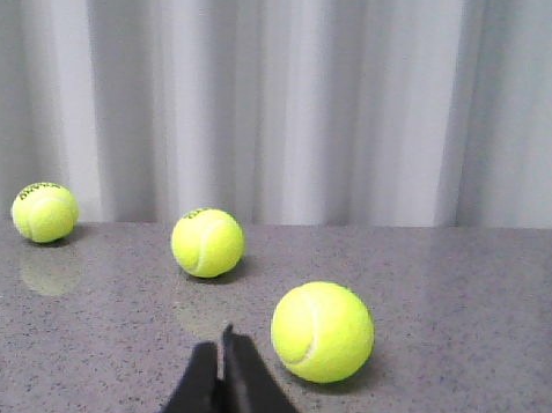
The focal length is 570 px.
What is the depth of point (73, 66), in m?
0.635
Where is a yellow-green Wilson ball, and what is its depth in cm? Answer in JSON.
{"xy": [322, 322], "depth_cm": 35.8}
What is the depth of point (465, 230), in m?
0.657
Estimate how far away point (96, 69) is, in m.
0.628
